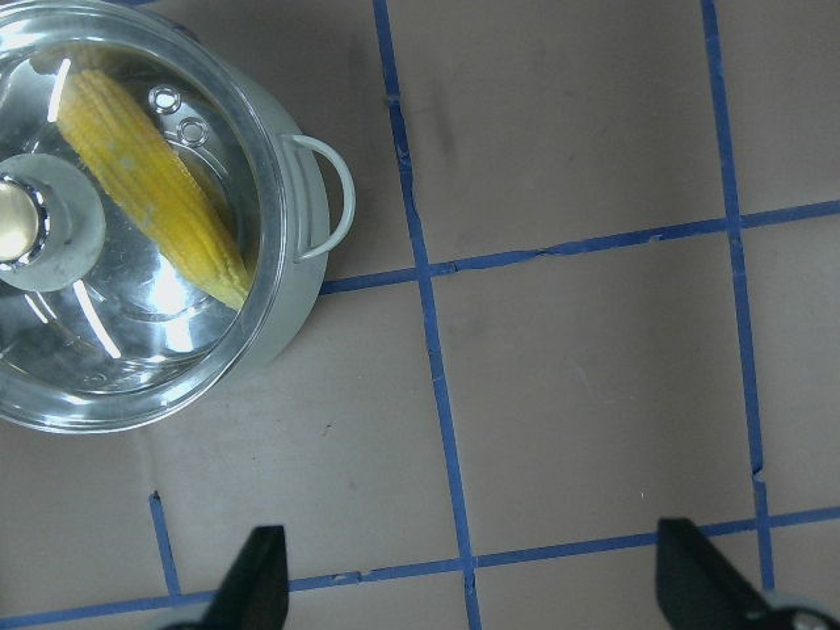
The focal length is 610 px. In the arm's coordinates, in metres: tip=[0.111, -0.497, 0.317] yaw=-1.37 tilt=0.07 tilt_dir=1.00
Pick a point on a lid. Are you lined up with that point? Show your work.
Lid: at (138, 164)
Spot straight below the gripper: (459, 370)
Gap right in the picture ≈ -0.197 m
Gap up in the picture ≈ 0.144 m
Picture right, in the arm's axes = (cos(yaw), sin(yaw)) = (cos(-1.37), sin(-1.37)) = (0.199, -0.980)
Picture up, in the arm's axes = (-sin(yaw), cos(yaw)) = (0.980, 0.199)
Move = gap right × picture right + gap up × picture up = -0.197 × (0.199, -0.980) + 0.144 × (0.980, 0.199) = (0.102, 0.222) m
New position = tip + move = (0.111, -0.497) + (0.102, 0.222) = (0.213, -0.275) m
Distance to move = √(0.102² + 0.222²) = 0.244 m
Lined up (within 0.02 m)? 0.244 ≥ 0.02, so no
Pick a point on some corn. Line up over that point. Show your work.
Corn: at (106, 127)
Spot straight below the gripper: (459, 370)
Gap right in the picture ≈ -0.215 m
Gap up in the picture ≈ 0.166 m
Picture right, in the arm's axes = (cos(yaw), sin(yaw)) = (cos(-1.37), sin(-1.37)) = (0.199, -0.980)
Picture up, in the arm's axes = (-sin(yaw), cos(yaw)) = (0.980, 0.199)
Move = gap right × picture right + gap up × picture up = -0.215 × (0.199, -0.980) + 0.166 × (0.980, 0.199) = (0.120, 0.244) m
New position = tip + move = (0.111, -0.497) + (0.120, 0.244) = (0.231, -0.253) m
Distance to move = √(0.120² + 0.244²) = 0.272 m
Lined up already (within 0.02 m)? 0.272 ≥ 0.02, so no
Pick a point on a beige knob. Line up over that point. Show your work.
Beige knob: at (19, 210)
Spot straight below the gripper: (459, 370)
Gap right in the picture ≈ -0.203 m
Gap up in the picture ≈ 0.104 m
Picture right, in the arm's axes = (cos(yaw), sin(yaw)) = (cos(-1.37), sin(-1.37)) = (0.199, -0.980)
Picture up, in the arm's axes = (-sin(yaw), cos(yaw)) = (0.980, 0.199)
Move = gap right × picture right + gap up × picture up = -0.203 × (0.199, -0.980) + 0.104 × (0.980, 0.199) = (0.062, 0.220) m
New position = tip + move = (0.111, -0.497) + (0.062, 0.220) = (0.173, -0.277) m
Distance to move = √(0.062² + 0.220²) = 0.229 m
Lined up already (within 0.02 m)? 0.229 ≥ 0.02, so no
